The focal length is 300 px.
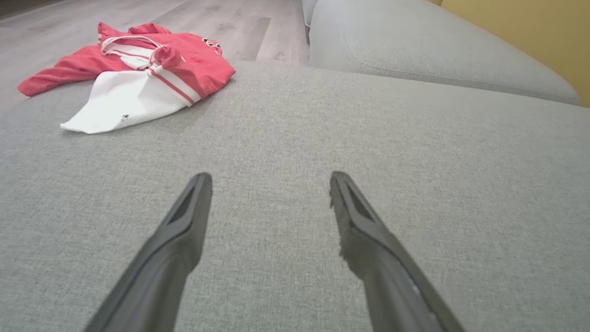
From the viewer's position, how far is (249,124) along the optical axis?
300mm

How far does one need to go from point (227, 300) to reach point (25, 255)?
132 millimetres

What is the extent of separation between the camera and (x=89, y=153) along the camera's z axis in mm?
243

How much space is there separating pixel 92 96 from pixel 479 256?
0.38 m

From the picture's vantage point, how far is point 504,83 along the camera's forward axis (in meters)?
0.66

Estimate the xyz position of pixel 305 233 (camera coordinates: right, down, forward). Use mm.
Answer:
(7, 47, 213)

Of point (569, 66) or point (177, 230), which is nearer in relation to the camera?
point (177, 230)

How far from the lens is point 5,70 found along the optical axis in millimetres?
1090

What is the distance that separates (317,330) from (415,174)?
6.38 inches

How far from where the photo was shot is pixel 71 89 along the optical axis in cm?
33.4

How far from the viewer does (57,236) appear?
0.18 metres

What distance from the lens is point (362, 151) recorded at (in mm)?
288

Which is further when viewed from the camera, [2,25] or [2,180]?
[2,25]

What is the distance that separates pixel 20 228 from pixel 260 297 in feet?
0.55

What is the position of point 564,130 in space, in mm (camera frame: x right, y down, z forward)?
(336, -45, 389)

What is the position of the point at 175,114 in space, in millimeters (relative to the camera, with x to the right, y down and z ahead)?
(-123, -53, 300)

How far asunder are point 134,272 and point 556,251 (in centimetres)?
28.8

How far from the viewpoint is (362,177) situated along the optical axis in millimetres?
261

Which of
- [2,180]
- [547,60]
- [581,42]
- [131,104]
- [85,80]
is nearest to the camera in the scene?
[2,180]

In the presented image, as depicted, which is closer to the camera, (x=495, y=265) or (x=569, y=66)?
(x=495, y=265)

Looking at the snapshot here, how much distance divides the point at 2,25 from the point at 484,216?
231.3cm

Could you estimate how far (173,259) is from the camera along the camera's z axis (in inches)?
2.81

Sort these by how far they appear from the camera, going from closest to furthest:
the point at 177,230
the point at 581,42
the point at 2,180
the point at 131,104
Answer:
the point at 177,230 < the point at 2,180 < the point at 131,104 < the point at 581,42
